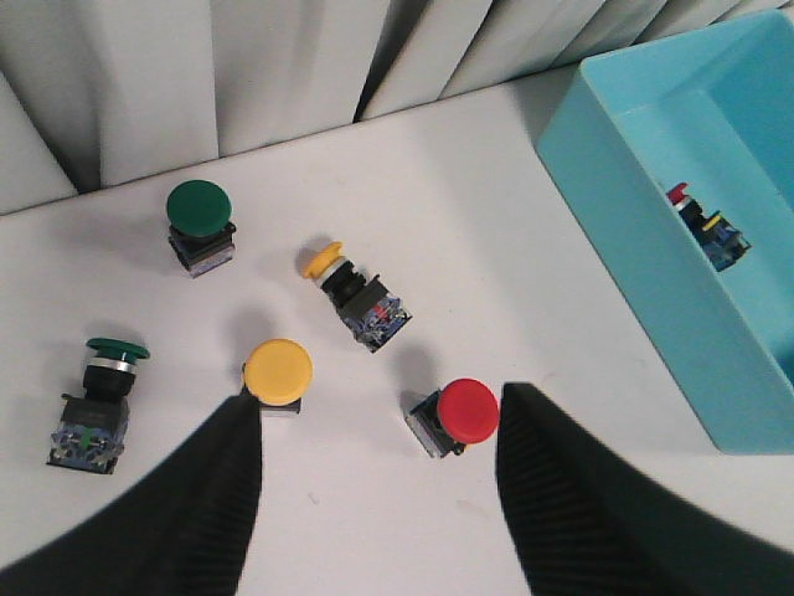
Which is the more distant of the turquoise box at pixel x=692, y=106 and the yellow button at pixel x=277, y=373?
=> the turquoise box
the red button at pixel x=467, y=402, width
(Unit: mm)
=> around 38mm
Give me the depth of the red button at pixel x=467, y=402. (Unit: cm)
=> around 36.4cm
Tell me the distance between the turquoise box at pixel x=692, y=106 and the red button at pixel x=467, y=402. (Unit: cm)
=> around 41.6cm
